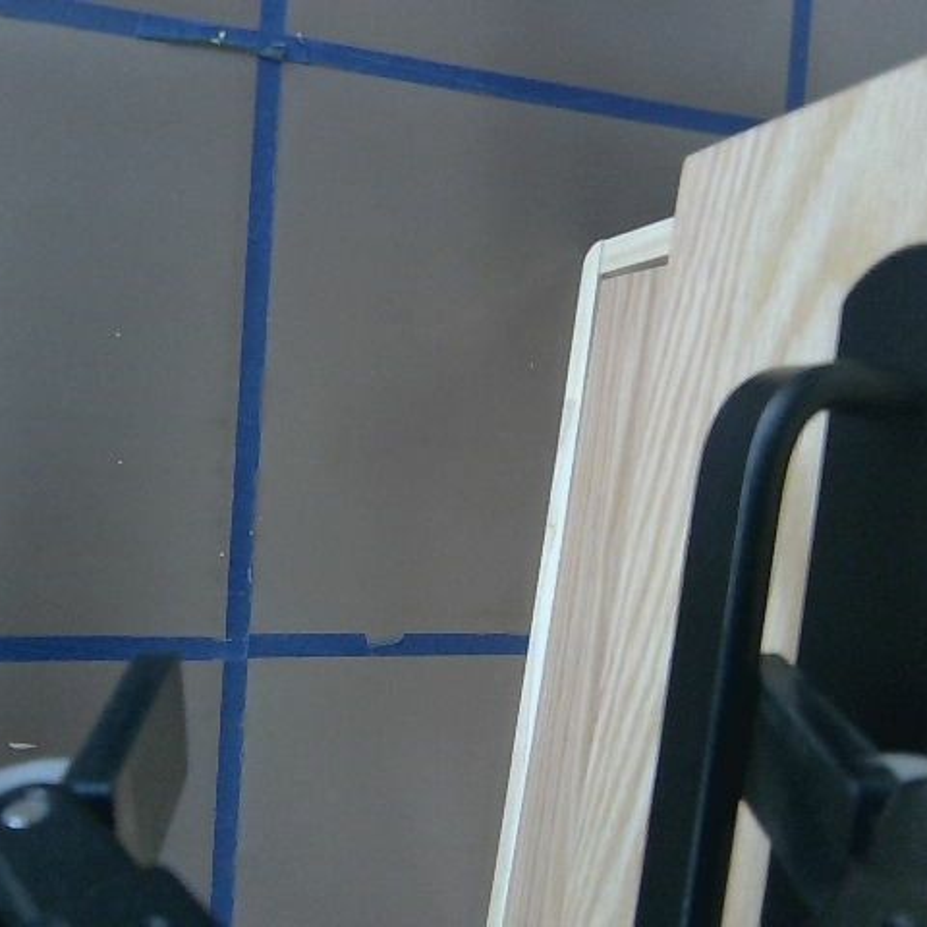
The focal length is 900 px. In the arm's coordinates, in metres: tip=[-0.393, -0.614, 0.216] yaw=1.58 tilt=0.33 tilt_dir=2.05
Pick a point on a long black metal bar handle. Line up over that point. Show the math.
Long black metal bar handle: at (763, 416)
Going straight down, the gripper lands at: (274, 526)
Offset right in the image ≈ 0.037 m
Offset up in the image ≈ 0.046 m
Image right, in the arm's axes = (cos(yaw), sin(yaw)) = (cos(1.58), sin(1.58)) = (-0.009, 1.000)
Image up, in the arm's axes = (-sin(yaw), cos(yaw)) = (-1.000, -0.009)
Move = offset right × image right + offset up × image up = 0.037 × (-0.009, 1.000) + 0.046 × (-1.000, -0.009) = (-0.046, 0.037) m
New position = tip + move = (-0.393, -0.614) + (-0.046, 0.037) = (-0.439, -0.577) m
Distance to move = √((-0.046)² + 0.037²) = 0.059 m
Lined up already (within 0.02 m)? 0.059 ≥ 0.02, so no
